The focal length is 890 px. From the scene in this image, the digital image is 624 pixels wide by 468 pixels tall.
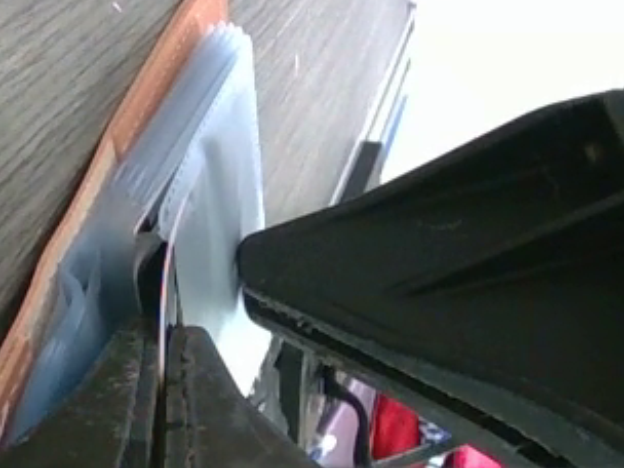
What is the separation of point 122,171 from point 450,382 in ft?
0.23

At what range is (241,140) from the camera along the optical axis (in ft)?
0.62

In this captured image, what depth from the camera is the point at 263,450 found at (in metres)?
0.09

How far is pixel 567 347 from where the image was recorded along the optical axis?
0.16 meters

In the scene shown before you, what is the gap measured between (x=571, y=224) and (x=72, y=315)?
8.8cm

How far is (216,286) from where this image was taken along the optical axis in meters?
0.19

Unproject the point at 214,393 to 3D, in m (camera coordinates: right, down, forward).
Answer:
(-0.012, 0.019, 0.107)

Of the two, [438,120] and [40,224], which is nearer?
[40,224]

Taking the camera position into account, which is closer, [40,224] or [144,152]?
[40,224]

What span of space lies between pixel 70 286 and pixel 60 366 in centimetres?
1.2

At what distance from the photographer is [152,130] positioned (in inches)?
6.25

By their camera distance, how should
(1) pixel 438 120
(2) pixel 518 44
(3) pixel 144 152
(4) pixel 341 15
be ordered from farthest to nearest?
1. (1) pixel 438 120
2. (2) pixel 518 44
3. (4) pixel 341 15
4. (3) pixel 144 152

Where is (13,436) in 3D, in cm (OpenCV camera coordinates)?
(-4.2, 2.8, 11.9)

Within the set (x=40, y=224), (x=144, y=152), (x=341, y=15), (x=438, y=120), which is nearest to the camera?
(x=40, y=224)

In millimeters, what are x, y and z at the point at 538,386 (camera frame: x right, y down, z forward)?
(36, 25, 153)

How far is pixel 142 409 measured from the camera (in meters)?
0.10

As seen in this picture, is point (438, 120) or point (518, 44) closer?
point (518, 44)

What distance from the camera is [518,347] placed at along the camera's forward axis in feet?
0.53

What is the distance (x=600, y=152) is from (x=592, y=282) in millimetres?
25

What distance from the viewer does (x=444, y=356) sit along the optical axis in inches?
6.43

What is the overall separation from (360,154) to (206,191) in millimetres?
321

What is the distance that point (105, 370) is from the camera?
11.5 cm

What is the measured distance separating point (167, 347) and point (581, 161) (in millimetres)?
91
